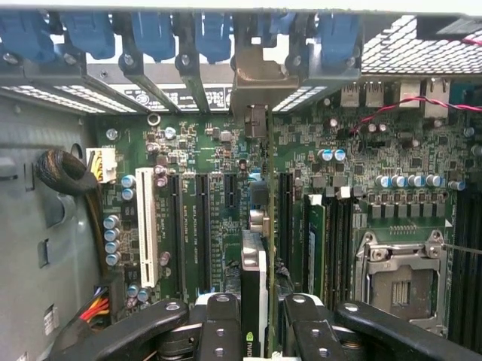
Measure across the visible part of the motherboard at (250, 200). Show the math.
Actual size ≈ 27.5 cm
Edges: (102, 190), (455, 216)
Size in pixels = √((455 - 102)² + (216 - 190)²) = 354 px
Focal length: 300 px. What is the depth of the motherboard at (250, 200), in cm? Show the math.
Distance = focal length × actual size / size in pixels = 300 × 27.5 / 354 = 23.3 cm
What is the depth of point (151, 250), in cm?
21.2
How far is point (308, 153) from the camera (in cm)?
22.3
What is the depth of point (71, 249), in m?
0.19
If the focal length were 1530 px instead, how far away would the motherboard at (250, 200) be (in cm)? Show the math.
Distance = focal length × actual size / size in pixels = 1530 × 27.5 / 354 = 118.9 cm
